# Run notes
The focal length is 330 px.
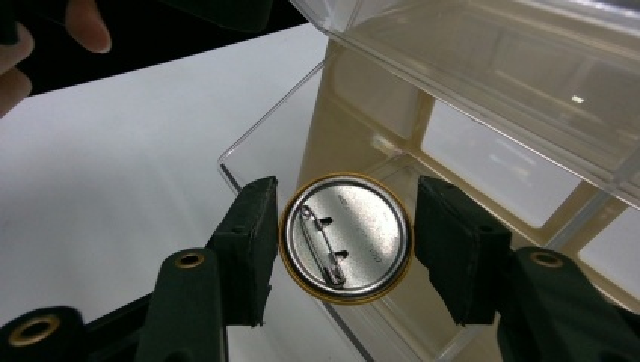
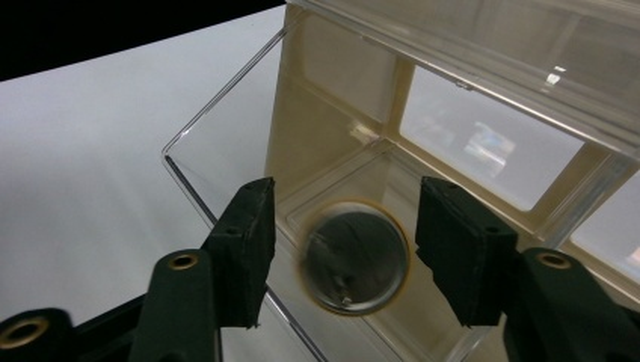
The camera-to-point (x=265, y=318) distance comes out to 171 millimeters.
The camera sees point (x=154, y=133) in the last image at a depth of 276 millimeters.
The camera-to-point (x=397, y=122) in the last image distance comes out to 253 millimeters.
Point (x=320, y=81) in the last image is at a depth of 182 millimeters.
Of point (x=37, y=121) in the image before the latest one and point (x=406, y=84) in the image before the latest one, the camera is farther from point (x=37, y=121) in the image before the latest one.
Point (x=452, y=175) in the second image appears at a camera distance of 237 millimeters.
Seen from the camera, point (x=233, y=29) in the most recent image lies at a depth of 432 millimeters.
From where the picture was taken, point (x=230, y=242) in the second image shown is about 69 millimeters away.
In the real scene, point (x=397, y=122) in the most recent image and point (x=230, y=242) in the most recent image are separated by 209 millimeters, point to point.
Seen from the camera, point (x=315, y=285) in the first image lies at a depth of 81 millimeters.
